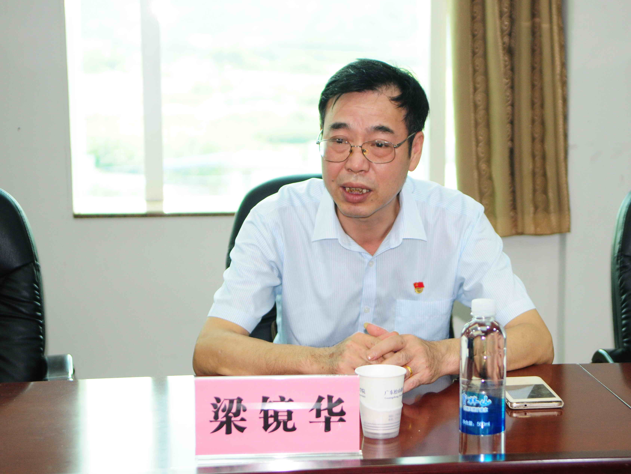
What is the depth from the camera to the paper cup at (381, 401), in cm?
211.0
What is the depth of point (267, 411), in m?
2.00
